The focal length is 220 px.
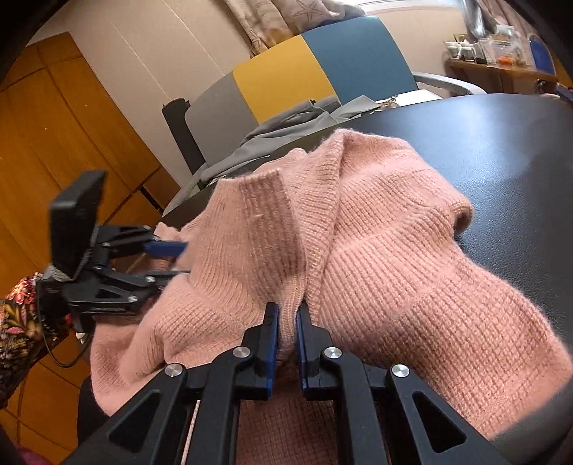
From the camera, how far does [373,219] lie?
13.3 centimetres

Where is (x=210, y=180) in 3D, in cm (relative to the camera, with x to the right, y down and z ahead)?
(-36.0, -33.1, 97.5)

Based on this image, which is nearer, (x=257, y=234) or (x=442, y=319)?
(x=442, y=319)

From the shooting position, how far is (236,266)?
0.447 feet

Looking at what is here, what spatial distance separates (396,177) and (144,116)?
174.9 cm

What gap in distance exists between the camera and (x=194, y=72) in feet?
3.075

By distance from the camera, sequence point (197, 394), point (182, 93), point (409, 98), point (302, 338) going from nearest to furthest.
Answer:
point (197, 394)
point (302, 338)
point (409, 98)
point (182, 93)

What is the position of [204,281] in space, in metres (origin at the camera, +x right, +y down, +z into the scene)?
(-0.057, 0.022, 0.146)

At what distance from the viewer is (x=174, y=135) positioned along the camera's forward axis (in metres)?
1.126

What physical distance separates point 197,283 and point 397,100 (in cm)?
80.6

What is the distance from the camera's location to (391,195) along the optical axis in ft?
0.449

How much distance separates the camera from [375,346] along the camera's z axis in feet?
0.298

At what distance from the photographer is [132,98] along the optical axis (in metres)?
1.014

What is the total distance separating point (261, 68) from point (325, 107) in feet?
1.232

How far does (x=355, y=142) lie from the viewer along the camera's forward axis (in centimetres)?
17.8

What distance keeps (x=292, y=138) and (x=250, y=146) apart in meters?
0.194

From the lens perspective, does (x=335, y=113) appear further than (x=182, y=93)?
No

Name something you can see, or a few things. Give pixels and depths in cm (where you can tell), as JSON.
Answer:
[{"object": "grey-yellow-blue chair", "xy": [286, 71], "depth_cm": 74.5}, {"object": "dark round worktop", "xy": [501, 150]}]
